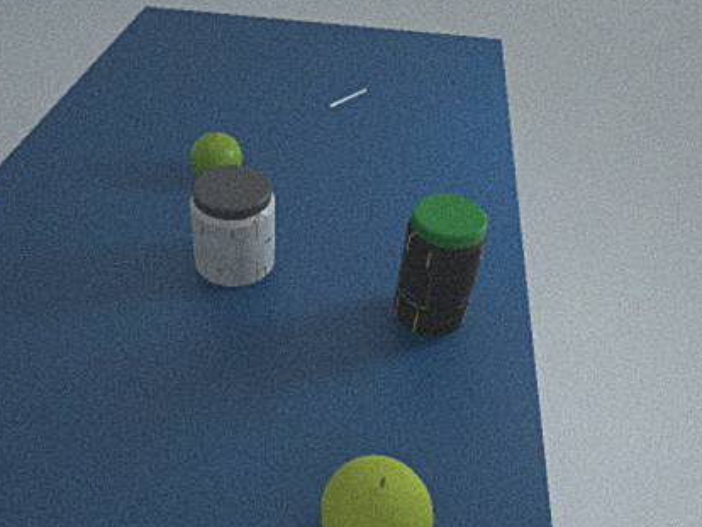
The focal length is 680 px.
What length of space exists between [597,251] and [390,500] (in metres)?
1.694

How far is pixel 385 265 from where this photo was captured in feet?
2.555

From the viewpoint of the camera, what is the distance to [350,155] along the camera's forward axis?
94.5 centimetres

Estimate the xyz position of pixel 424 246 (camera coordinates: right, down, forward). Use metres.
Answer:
(0.066, -0.015, 0.630)

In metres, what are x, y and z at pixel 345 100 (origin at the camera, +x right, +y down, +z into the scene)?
(-0.010, -0.251, 1.058)

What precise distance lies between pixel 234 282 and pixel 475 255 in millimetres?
251

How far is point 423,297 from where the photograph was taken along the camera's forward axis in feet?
2.177

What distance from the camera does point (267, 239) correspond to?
70.9 centimetres

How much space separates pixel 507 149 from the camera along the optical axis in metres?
0.983

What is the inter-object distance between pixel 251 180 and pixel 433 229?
200 mm

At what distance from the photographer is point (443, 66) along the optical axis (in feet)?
3.837

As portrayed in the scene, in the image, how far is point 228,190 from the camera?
683 mm

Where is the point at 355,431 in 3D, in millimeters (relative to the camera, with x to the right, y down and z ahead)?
(3, 148, 608)

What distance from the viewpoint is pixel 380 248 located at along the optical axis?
800mm

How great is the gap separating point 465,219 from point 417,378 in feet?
0.513

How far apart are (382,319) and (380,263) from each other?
0.087 m

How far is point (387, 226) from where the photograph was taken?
832 millimetres

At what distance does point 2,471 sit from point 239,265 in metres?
0.293
